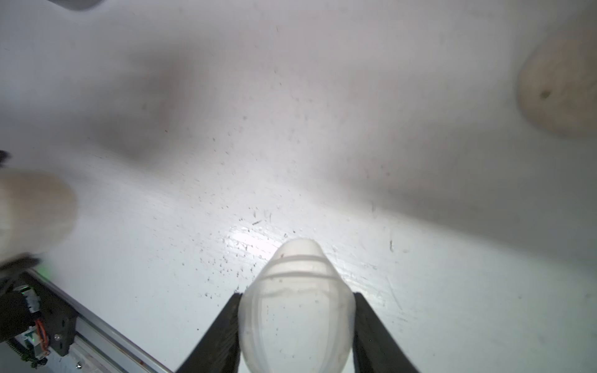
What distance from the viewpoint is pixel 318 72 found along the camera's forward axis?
178mm

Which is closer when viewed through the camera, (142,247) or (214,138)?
(214,138)

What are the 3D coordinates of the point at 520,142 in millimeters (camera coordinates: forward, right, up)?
(138, 148, 25)

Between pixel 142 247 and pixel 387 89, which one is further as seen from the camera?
pixel 142 247

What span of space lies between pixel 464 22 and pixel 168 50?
27.3 cm

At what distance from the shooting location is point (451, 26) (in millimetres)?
146

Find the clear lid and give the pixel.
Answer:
(296, 322)

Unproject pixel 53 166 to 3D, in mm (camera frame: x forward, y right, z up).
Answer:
(315, -367, 25)

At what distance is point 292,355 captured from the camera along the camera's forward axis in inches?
3.36

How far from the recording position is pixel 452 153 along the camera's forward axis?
0.150 meters

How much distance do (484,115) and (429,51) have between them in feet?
0.186

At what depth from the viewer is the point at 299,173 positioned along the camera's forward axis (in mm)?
189

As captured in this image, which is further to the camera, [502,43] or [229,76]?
[229,76]

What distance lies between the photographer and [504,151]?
14.1cm

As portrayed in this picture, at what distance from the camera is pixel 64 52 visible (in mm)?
291

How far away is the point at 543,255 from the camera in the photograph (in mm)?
137

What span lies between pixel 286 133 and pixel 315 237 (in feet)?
0.300

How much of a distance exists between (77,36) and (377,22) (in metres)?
0.381
